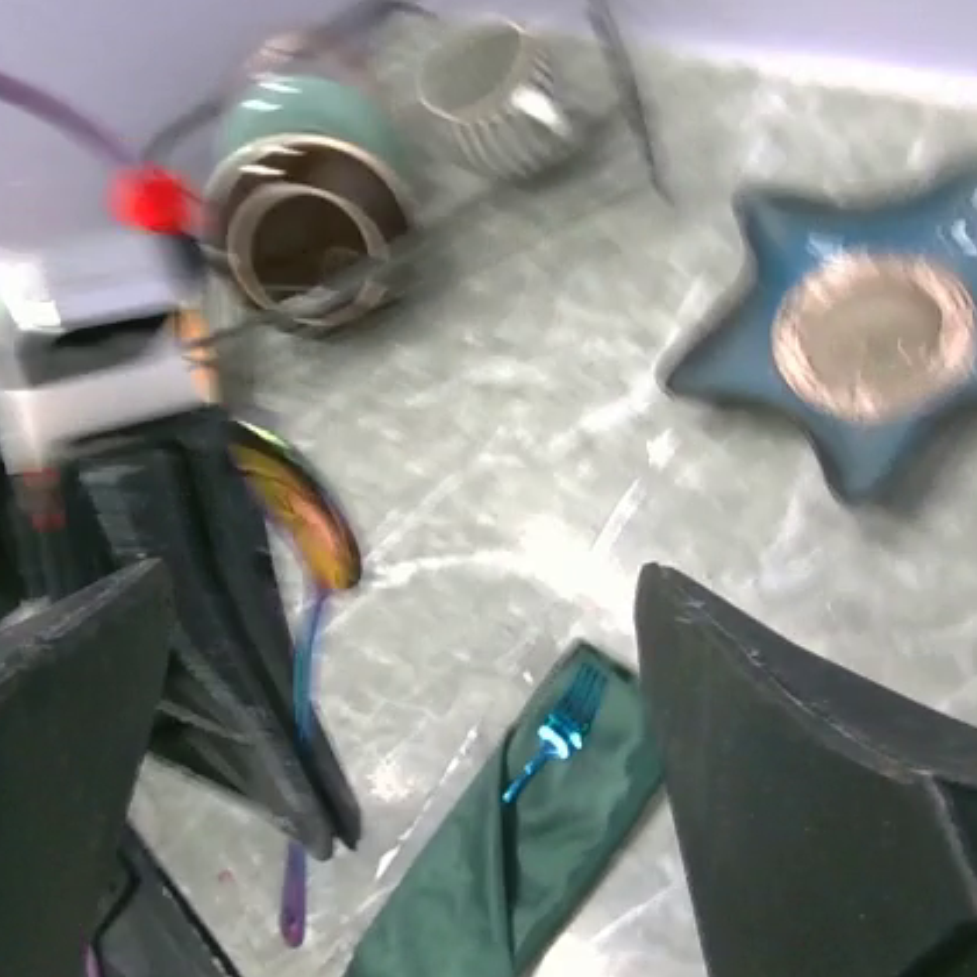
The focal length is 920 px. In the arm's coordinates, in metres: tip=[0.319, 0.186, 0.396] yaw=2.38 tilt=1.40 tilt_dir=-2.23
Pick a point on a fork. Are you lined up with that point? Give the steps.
Fork: at (566, 726)
Where the gripper would land, going straight down: (809, 840)
Offset right in the image ~ -0.115 m
Offset up in the image ~ 0.062 m
Image right, in the arm's axes = (cos(yaw), sin(yaw)) = (cos(2.38), sin(2.38)) = (-0.724, 0.690)
Image up, in the arm's axes = (-sin(yaw), cos(yaw)) = (-0.690, -0.724)
Move = offset right * image right + offset up * image up = -0.115 * (-0.724, 0.690) + 0.062 * (-0.690, -0.724) = (0.040, -0.124) m
Goal = tip + move = (0.319, 0.186) + (0.040, -0.124) = (0.359, 0.062) m
Length of the move = sqrt(0.040**2 + (-0.124)**2) = 0.130 m
Lined up (within 0.02 m)? 0.130 >= 0.02, so no
